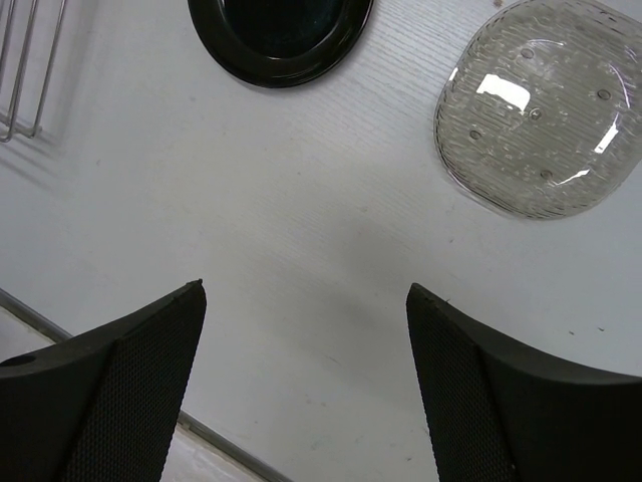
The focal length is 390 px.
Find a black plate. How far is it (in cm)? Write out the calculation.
Position in the image: (271, 42)
Opposite edges: (204, 43), (354, 43)
Apparent size = 354 - 204 = 150 px
Actual size ≈ 12.4 cm
Distance from the camera = focal length · actual size / apparent size = 390 · 12.4 / 150 = 32.2 cm
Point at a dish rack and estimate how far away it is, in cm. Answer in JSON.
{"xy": [21, 15], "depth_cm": 36.5}
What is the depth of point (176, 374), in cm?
12.0
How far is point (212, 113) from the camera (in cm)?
34.9
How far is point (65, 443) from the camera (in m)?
0.069
